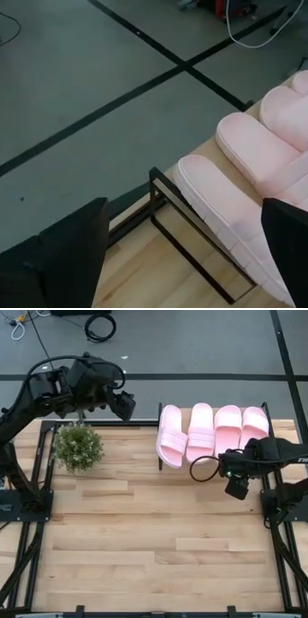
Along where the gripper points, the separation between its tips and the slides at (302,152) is 317 mm.
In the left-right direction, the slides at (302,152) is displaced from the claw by 201 mm to the right.
